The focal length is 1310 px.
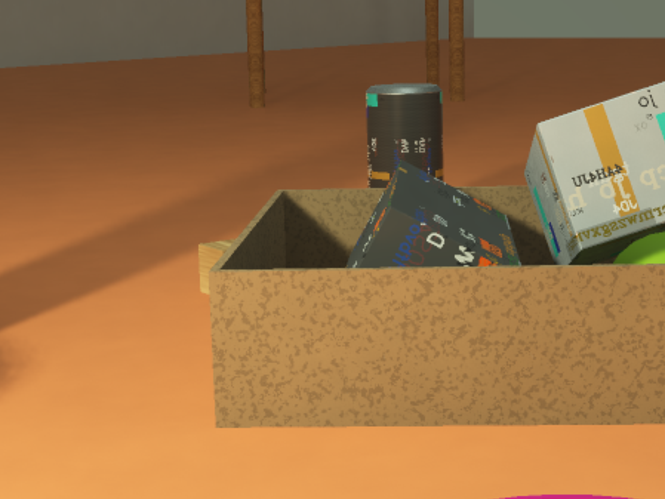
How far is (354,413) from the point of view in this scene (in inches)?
24.17

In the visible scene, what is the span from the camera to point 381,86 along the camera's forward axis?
3.699ft

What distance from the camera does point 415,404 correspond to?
0.611 m

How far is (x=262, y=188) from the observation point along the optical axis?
1399 mm

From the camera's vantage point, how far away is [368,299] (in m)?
0.603

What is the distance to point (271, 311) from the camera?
608 mm

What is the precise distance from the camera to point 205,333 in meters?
0.796

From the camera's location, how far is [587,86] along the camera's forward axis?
9.106 ft

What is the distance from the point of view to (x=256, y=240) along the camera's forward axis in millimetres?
733
